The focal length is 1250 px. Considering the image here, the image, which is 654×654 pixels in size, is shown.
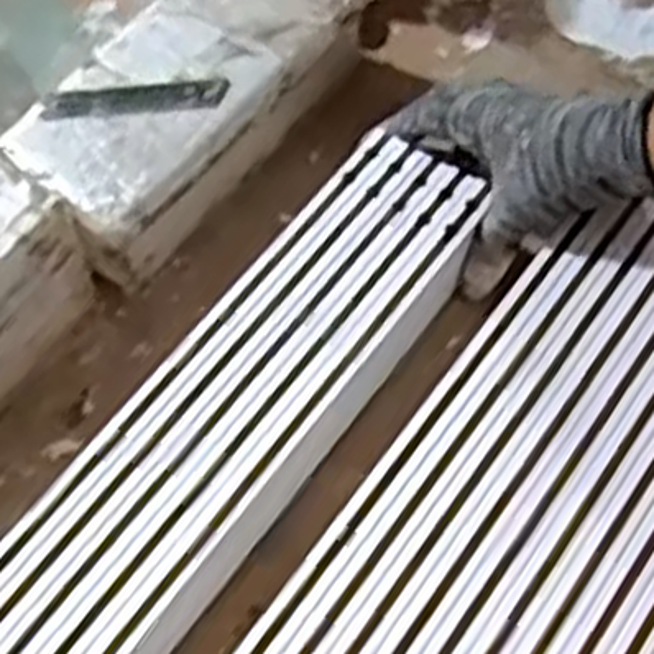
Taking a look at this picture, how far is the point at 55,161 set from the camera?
25.81 inches

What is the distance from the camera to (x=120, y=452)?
64.2 centimetres

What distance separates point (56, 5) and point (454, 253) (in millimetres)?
323

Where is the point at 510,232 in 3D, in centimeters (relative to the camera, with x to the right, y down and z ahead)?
(9.3, -4.8, 63.7)

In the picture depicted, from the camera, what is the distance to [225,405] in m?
0.654

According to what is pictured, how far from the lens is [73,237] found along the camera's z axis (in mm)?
636

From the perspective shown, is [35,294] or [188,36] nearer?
[35,294]

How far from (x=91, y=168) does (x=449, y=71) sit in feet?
0.794

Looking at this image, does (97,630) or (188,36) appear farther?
(188,36)

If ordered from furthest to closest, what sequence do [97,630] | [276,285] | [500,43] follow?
[500,43] > [276,285] > [97,630]

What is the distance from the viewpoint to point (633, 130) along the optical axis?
58.0cm

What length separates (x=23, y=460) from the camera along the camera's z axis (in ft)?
2.066

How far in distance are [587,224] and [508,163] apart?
1.95 inches

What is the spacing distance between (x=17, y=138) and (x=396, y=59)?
24.3 cm

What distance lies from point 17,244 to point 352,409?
7.37 inches

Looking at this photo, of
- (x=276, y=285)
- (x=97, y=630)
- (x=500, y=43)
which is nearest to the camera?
(x=97, y=630)

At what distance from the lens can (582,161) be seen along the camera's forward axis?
1.957ft

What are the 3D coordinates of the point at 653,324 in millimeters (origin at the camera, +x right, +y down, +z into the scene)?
(163, -2, 632)

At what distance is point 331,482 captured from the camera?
2.071ft

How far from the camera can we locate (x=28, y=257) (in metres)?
0.597

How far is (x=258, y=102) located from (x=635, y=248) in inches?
8.55

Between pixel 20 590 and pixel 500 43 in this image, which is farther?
pixel 500 43

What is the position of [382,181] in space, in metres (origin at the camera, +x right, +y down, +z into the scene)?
(0.029, -0.078, 0.661)
